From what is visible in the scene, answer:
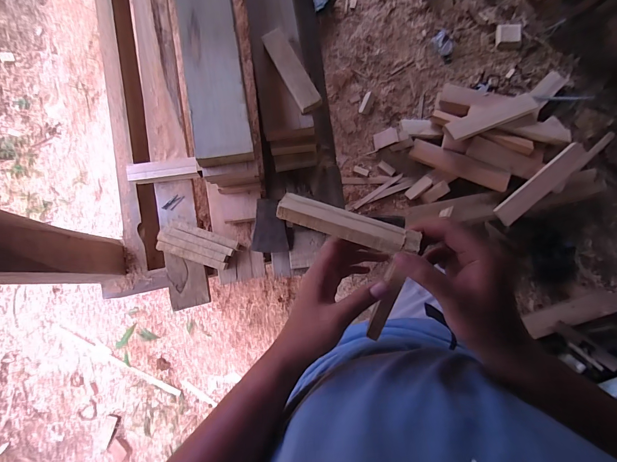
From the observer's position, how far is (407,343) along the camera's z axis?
0.445m

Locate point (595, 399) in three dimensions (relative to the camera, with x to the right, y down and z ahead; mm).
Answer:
(256, 150, 291)

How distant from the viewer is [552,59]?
1452 mm

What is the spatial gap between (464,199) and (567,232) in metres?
0.457

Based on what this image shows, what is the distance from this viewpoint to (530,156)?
1.272m

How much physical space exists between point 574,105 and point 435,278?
1645 mm

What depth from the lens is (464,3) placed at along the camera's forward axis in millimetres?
1483

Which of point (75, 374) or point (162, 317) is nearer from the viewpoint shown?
point (162, 317)

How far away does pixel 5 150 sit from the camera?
6.043 feet

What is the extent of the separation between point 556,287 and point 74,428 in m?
2.331

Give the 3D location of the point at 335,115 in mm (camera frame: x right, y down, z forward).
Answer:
(116, -503, 1415)

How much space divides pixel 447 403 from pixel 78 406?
2.030m

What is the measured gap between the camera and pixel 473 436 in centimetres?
23.9

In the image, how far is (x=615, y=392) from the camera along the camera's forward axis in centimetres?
97.5

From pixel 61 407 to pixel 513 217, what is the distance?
230.2 centimetres

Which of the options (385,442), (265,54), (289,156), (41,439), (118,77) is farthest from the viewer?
(41,439)

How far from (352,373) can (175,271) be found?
432mm

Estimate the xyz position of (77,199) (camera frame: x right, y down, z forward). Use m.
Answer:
(-1.288, -0.173, 1.816)

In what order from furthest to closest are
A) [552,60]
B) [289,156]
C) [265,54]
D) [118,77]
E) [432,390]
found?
[552,60]
[118,77]
[289,156]
[265,54]
[432,390]

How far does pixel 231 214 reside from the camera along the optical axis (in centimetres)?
64.6

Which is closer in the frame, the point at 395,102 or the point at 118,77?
the point at 118,77

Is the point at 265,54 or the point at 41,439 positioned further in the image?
the point at 41,439

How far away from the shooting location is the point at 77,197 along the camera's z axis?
5.920 feet
